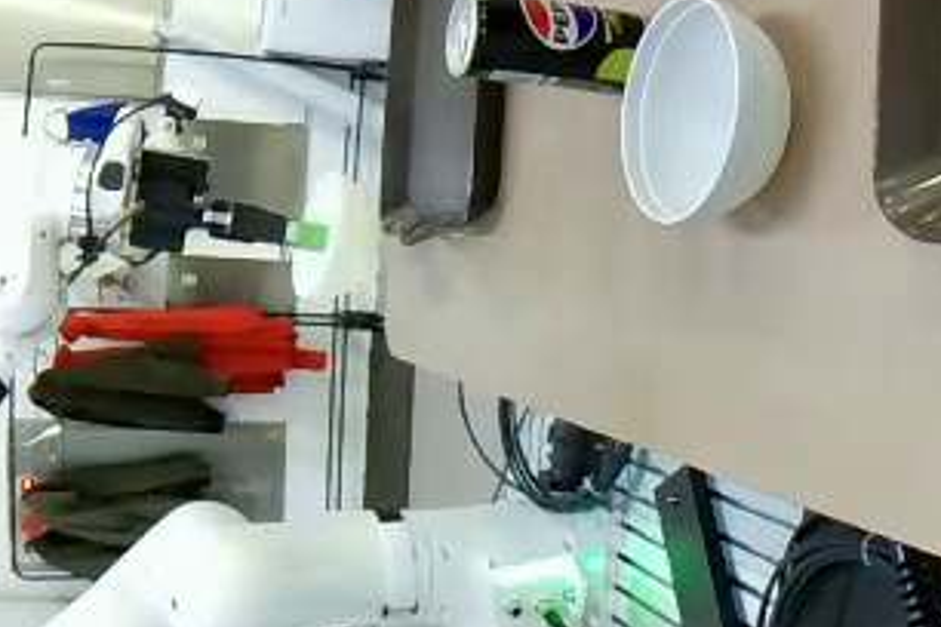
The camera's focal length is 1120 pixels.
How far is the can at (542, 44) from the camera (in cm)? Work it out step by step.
True size ≈ 5.0 cm
Edge pixels: (538, 86), (548, 0)
Size in pixels = √((548 − 538)² + (86 − 0)²) = 87 px
Depth = focal length × true size / size in pixels = 1120 × 5.0 / 87 = 64.4 cm
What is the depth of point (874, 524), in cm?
46.9
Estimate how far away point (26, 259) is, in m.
0.839
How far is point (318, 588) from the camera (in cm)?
95.4
